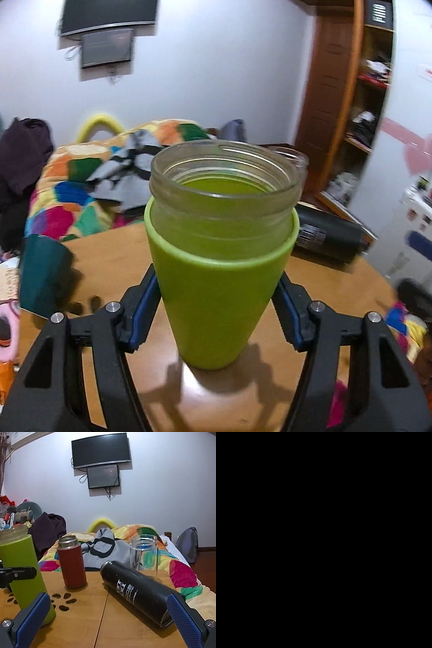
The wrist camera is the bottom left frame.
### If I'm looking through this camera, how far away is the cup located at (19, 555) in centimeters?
17.3 centimeters

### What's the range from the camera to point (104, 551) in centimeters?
63.4 centimeters

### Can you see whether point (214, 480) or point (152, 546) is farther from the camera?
Point (214, 480)

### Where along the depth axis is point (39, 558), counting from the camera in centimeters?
85.6 centimeters

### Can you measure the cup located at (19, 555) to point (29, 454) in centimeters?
235.6 centimeters

